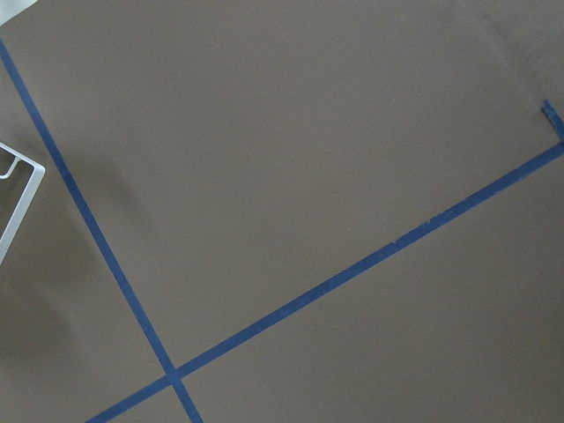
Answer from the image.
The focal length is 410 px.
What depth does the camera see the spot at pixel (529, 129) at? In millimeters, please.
The distance from the camera to the spot at pixel (529, 129) is 345 millimeters.

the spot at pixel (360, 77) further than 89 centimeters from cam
no

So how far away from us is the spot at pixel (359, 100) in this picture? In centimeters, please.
The distance between the lens and the spot at pixel (359, 100) is 36.6 centimeters.

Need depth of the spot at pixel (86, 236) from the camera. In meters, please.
Measured from the camera, the spot at pixel (86, 236) is 0.394 meters away.

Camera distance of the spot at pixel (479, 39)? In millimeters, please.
In camera coordinates, the spot at pixel (479, 39) has a depth of 355 millimeters.

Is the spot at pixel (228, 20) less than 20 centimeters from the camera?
no

